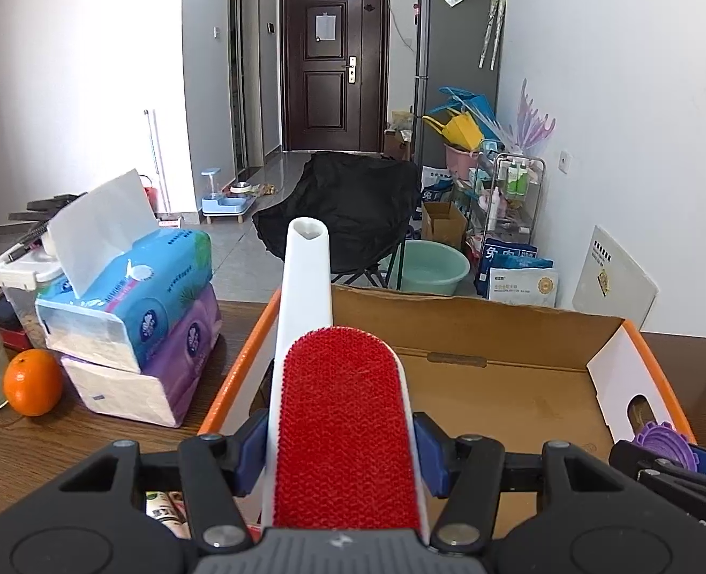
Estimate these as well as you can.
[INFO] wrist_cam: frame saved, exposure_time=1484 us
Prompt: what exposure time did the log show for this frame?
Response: The log shows an exposure time of 1484 us.

Prompt: For this image, is the camera closer to the tall grey fridge at pixel column 457, row 60 or not, when compared with the green basin at pixel column 430, row 271?
Response: no

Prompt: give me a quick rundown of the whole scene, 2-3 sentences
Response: A gripper is holding a white-handled brush with a red fabric pad over an open cardboard box with orange edges. To the left, tissue packs and an orange sit on a wooden surface. Behind are a black folding chair, a green basin, a cluttered rack and a dark brown door.

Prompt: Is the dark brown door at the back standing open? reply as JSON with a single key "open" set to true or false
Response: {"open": false}

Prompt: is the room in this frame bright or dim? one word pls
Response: Bright

Prompt: How far are the pale glossy tiled floor at pixel column 238, row 242 and the tall grey fridge at pixel column 457, row 60 from each other? (in metres)
Response: 1.92m

Prompt: Based on this photo, what's the distance between the green basin at pixel column 430, row 271 and the black folding chair at pixel column 345, row 205? (in metres)
Response: 0.56m

Prompt: Determine whether the pale glossy tiled floor at pixel column 238, row 242 is located at a distance greater than 5m from the camera.
Response: no

